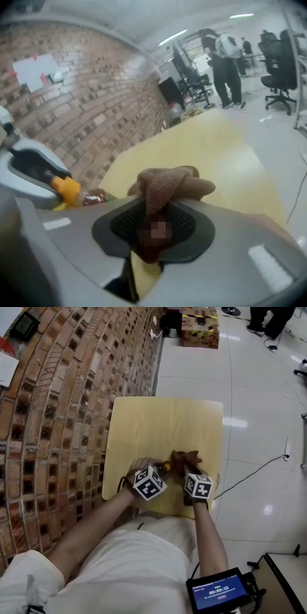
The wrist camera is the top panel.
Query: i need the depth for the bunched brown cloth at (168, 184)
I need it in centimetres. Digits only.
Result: 8.8
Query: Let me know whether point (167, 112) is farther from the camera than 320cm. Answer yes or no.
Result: No.
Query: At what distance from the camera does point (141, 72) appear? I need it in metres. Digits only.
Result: 1.376
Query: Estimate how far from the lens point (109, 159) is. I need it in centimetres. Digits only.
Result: 55.3
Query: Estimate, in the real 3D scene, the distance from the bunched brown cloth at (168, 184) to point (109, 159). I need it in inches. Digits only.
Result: 21.8
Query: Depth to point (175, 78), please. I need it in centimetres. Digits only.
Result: 259.3
